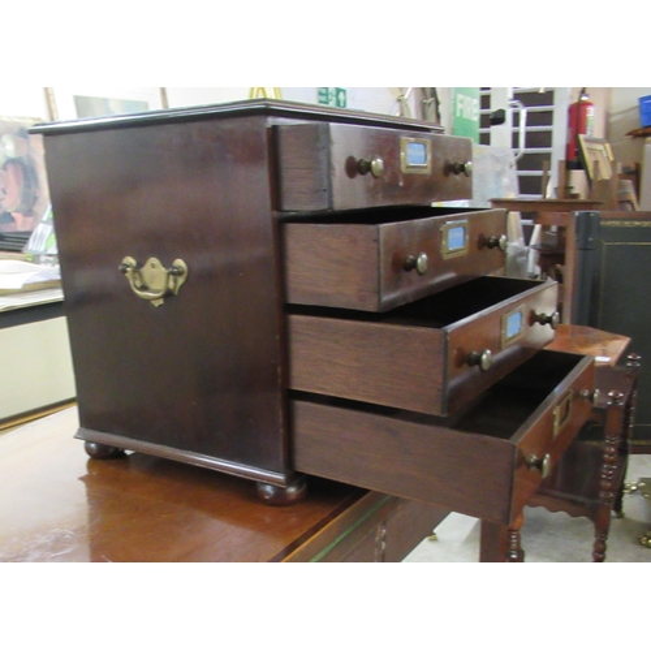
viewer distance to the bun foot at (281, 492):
1072 mm.
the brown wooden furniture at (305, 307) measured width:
436 mm.
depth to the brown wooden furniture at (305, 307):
1056 mm.
